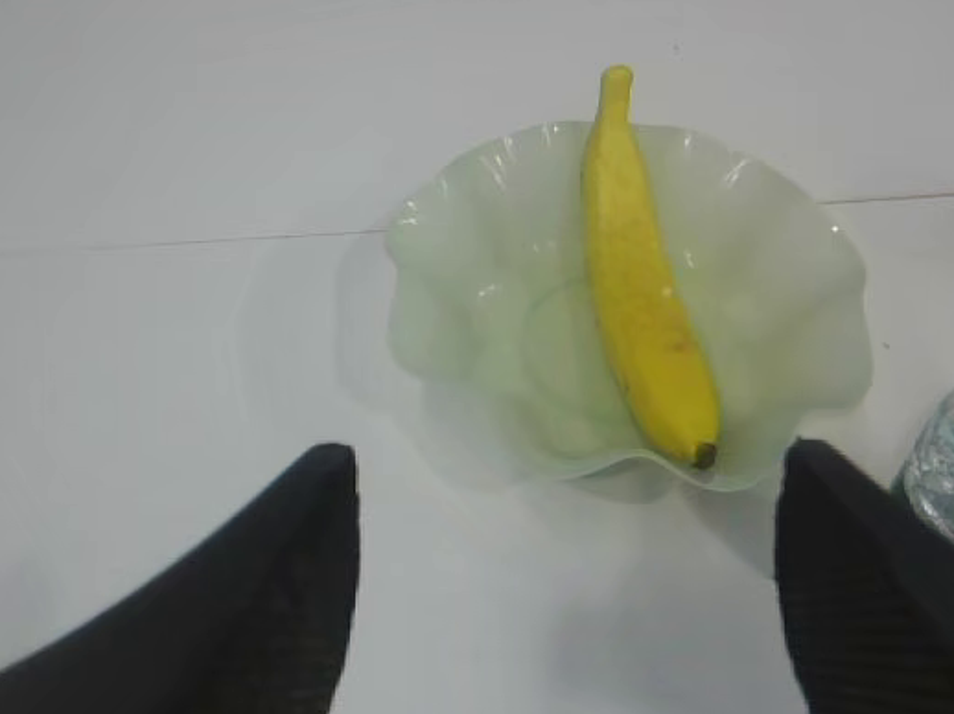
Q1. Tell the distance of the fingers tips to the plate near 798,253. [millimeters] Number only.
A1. 337

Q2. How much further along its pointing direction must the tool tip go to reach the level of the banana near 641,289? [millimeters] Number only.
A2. 290

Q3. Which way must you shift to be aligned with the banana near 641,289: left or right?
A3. right

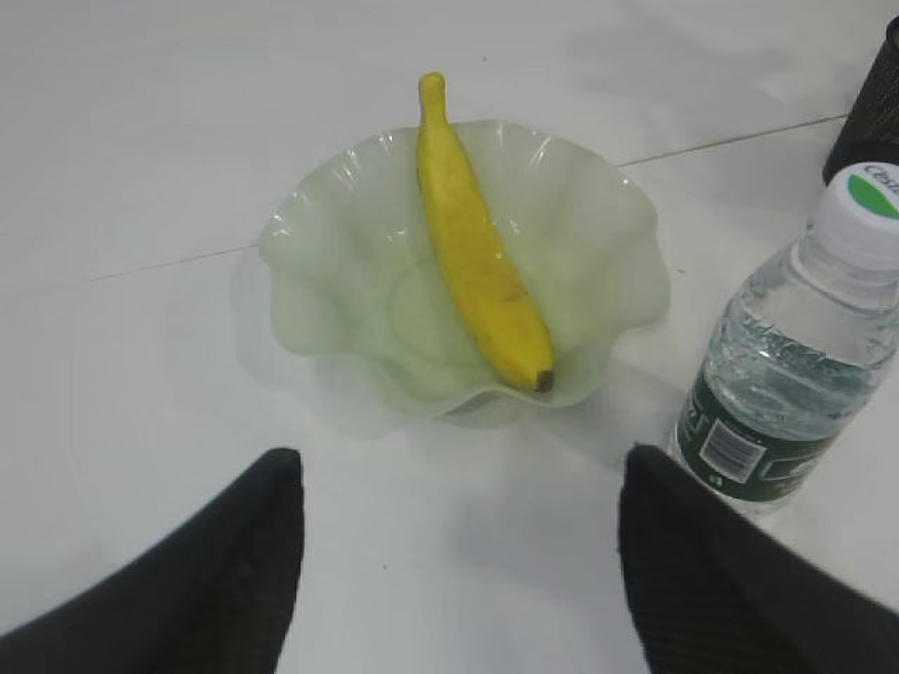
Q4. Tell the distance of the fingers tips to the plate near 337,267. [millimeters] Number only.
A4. 302

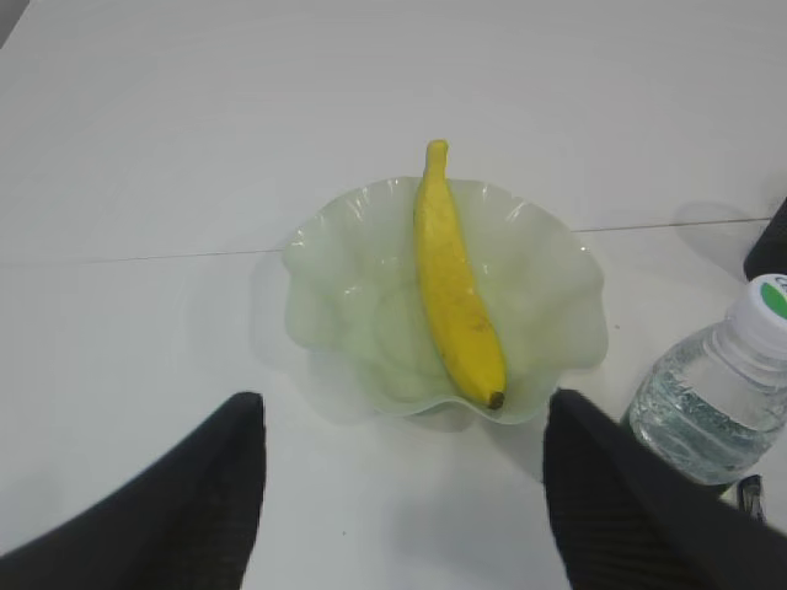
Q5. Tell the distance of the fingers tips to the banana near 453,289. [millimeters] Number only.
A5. 306

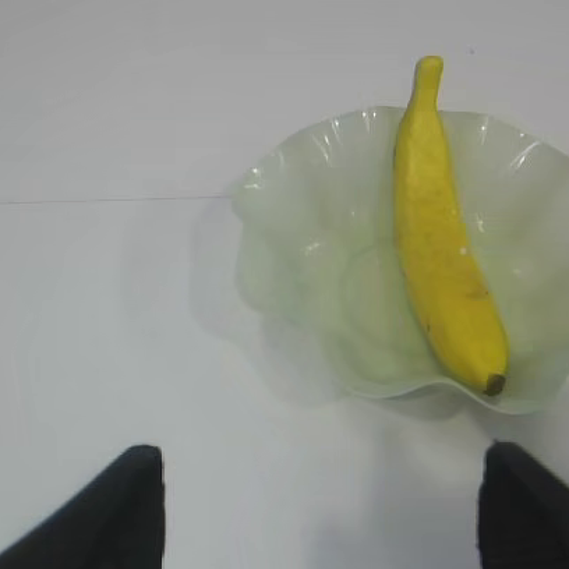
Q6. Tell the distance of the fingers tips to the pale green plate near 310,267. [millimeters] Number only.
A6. 298

